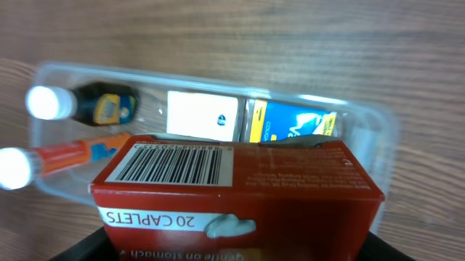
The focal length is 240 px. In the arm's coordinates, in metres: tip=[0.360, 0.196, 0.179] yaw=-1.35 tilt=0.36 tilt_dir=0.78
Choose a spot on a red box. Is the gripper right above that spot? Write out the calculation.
Red box: pixel (202, 200)
Going straight down, the gripper lands at: (262, 139)
Gap right in the image ≈ 0.001 m
Gap up in the image ≈ 0.023 m, ignoring height (the point only appears below the landing spot because of the viewpoint)
Image right, in the arm's axes = (cos(yaw), sin(yaw)) = (cos(-1.35), sin(-1.35)) = (0.219, -0.976)
Image up, in the arm's axes = (-sin(yaw), cos(yaw)) = (0.976, 0.219)
Move = gap right × image right + gap up × image up = 0.001 × (0.219, -0.976) + 0.023 × (0.976, 0.219) = (0.023, 0.004) m
Goal = tip + move = (0.360, 0.196) + (0.023, 0.004) = (0.383, 0.200) m
Length of the move = √(0.023² + 0.004²) = 0.023 m
Lined up (within 0.02 m)? 0.023 ≥ 0.02, so no
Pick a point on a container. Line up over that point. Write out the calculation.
Container: pixel (364, 141)
Going straight down, the gripper lands at: (262, 139)
Gap right in the image ≈ 0.091 m
Gap up in the image ≈ 0.011 m
Image right, in the arm's axes = (cos(yaw), sin(yaw)) = (cos(-1.35), sin(-1.35)) = (0.219, -0.976)
Image up, in the arm's axes = (-sin(yaw), cos(yaw)) = (0.976, 0.219)
Move = gap right × image right + gap up × image up = 0.091 × (0.219, -0.976) + 0.011 × (0.976, 0.219) = (0.031, -0.086) m
Goal = tip + move = (0.360, 0.196) + (0.031, -0.086) = (0.391, 0.110) m
Length of the move = √(0.031² + (-0.086)²) = 0.091 m
Lined up to begin with (within 0.02 m)? 0.091 ≥ 0.02, so no
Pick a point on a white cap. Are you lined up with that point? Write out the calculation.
White cap: pixel (51, 101)
Going straight down, the gripper lands at: (262, 139)
Gap right in the image ≈ -0.175 m
Gap up in the image ≈ 0.045 m
Image right, in the arm's axes = (cos(yaw), sin(yaw)) = (cos(-1.35), sin(-1.35)) = (0.219, -0.976)
Image up, in the arm's axes = (-sin(yaw), cos(yaw)) = (0.976, 0.219)
Move = gap right × image right + gap up × image up = -0.175 × (0.219, -0.976) + 0.045 × (0.976, 0.219) = (0.006, 0.181) m
Goal = tip + move = (0.360, 0.196) + (0.006, 0.181) = (0.366, 0.377) m
Length of the move = √(0.006² + 0.181²) = 0.181 m
Lined up (within 0.02 m)? 0.181 ≥ 0.02, so no
